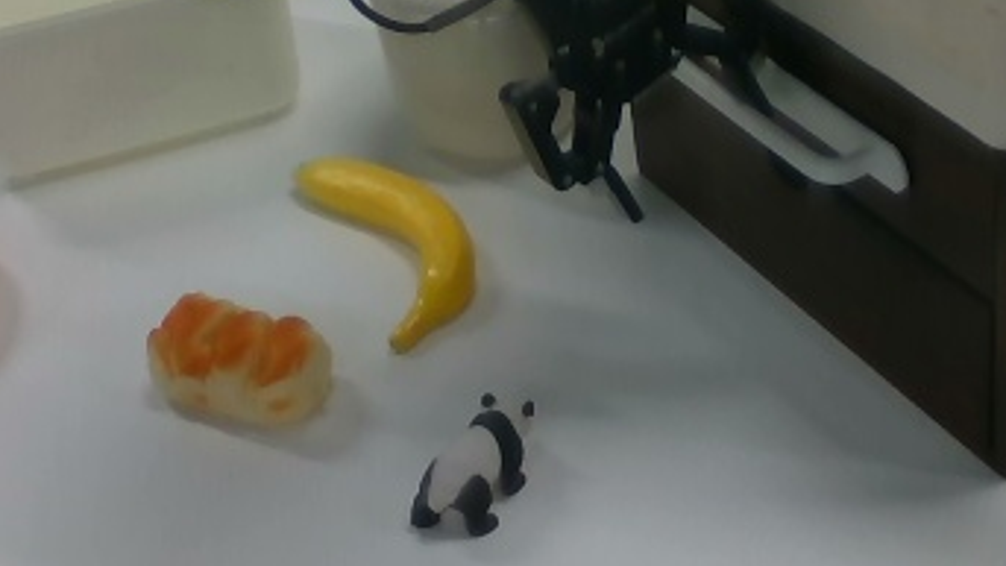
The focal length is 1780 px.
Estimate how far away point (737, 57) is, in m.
0.943
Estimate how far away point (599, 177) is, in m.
0.927
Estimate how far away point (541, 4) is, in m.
0.880
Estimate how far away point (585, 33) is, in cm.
88.3
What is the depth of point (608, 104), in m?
0.912
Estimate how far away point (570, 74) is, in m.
0.906
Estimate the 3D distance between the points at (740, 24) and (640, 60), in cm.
6.7
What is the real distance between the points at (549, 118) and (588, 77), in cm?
2.9
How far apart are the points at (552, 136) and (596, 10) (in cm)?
7.5
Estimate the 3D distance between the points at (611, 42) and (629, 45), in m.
0.010
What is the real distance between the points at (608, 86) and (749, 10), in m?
0.091
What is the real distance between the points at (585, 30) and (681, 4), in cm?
6.8
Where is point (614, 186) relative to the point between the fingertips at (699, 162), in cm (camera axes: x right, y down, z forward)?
-4.8, 1.1, -3.0
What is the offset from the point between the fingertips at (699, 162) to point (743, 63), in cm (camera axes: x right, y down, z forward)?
2.1, -5.4, -1.9
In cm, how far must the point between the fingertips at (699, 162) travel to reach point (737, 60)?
6.2
